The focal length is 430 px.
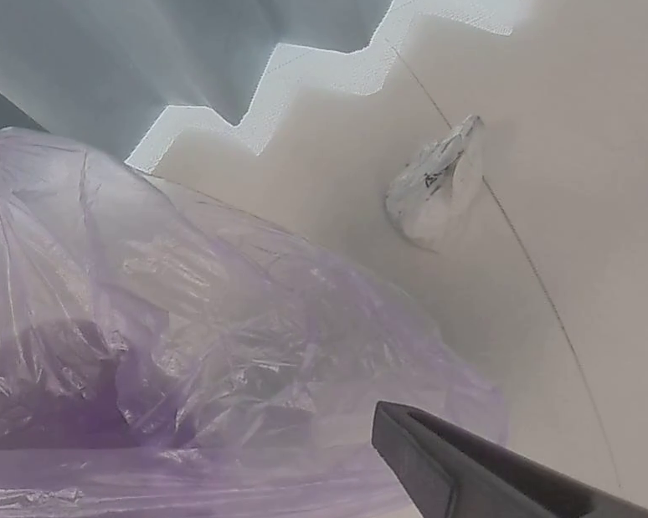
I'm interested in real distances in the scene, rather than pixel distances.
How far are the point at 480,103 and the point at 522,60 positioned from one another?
0.257ft

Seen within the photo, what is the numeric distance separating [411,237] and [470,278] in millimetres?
65

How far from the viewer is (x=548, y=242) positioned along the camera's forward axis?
15.44 inches

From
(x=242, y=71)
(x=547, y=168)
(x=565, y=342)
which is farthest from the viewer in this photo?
(x=242, y=71)

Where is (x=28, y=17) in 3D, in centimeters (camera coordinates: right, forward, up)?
(-32.0, 36.2, 27.8)

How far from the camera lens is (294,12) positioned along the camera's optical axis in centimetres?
48.1

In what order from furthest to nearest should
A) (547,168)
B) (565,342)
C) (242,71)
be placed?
1. (242,71)
2. (547,168)
3. (565,342)

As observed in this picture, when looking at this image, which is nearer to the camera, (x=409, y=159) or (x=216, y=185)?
(x=409, y=159)

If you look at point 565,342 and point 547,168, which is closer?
point 565,342

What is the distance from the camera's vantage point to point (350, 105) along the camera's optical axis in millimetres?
513

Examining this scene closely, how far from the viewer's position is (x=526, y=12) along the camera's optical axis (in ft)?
1.587

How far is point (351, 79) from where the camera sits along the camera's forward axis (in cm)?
52.7

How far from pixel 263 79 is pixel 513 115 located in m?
0.327

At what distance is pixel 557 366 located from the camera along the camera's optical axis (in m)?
0.355

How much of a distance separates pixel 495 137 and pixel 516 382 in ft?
0.775

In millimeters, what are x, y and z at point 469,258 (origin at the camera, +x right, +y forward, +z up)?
(134, 409, -1)

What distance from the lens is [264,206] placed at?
19.51 inches

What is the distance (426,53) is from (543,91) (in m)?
0.146

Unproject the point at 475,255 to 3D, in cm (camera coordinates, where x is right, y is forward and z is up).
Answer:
(14.0, 40.9, 0.1)

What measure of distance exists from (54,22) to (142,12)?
0.449 feet

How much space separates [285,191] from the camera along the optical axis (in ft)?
1.619

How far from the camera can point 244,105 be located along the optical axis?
1.682 ft
